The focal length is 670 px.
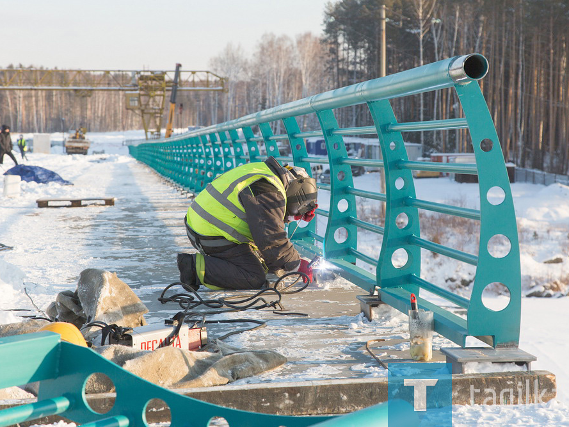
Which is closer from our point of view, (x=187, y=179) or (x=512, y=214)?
(x=512, y=214)

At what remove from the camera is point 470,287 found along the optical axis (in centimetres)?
1859

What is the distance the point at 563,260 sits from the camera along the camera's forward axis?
20859 mm

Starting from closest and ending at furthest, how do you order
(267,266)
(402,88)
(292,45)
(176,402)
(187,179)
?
(176,402) < (402,88) < (267,266) < (187,179) < (292,45)

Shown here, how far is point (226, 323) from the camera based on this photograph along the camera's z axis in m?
3.91

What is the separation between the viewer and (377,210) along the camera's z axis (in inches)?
1039

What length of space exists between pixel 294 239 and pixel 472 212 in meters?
3.37

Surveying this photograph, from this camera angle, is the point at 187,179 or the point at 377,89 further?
the point at 187,179

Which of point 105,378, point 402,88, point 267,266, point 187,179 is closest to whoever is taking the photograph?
point 105,378

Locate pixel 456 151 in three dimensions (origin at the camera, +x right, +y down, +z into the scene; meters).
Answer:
(12.39, -4.48, 48.30)

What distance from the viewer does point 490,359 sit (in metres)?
2.75

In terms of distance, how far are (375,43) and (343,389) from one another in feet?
194

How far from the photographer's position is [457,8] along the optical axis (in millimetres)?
46340

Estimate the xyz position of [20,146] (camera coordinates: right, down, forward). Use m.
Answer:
(-18.20, -4.59, 46.48)

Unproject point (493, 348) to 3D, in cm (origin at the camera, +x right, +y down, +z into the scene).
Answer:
(89, 57, 284)

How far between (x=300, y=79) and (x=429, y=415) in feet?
242

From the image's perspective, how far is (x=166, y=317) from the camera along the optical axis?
13.3ft

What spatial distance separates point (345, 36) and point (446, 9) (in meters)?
16.4

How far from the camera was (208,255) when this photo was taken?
5.00 m

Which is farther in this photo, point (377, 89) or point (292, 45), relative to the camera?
point (292, 45)

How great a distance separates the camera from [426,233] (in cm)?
2256

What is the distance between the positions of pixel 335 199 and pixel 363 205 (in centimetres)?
2298

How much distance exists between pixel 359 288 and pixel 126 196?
1069 centimetres
